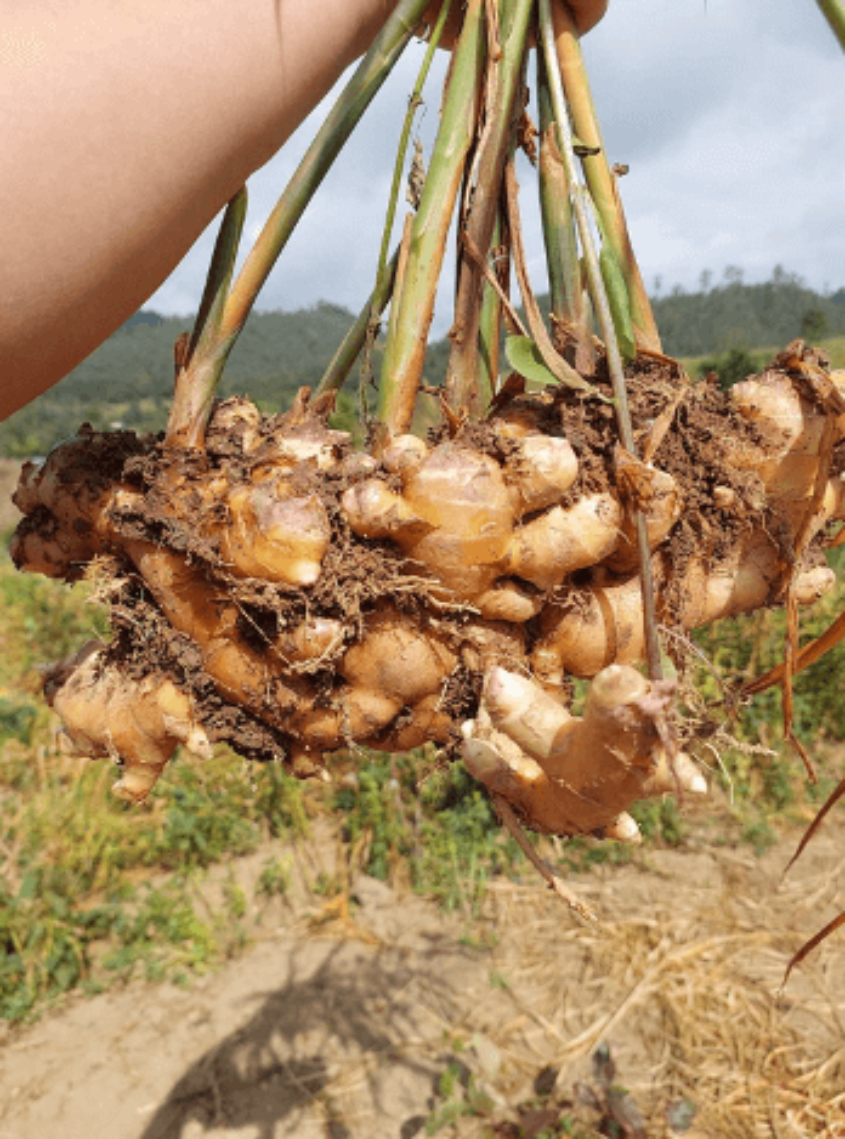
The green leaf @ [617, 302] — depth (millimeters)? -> Roughly 389 millimetres.
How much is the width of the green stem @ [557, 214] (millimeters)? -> Roughly 12 millimetres.
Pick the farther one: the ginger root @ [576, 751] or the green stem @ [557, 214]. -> The green stem.
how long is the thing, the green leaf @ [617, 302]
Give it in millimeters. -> Roughly 43 millimetres.
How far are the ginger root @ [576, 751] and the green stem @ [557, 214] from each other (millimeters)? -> Roughly 220 millimetres.
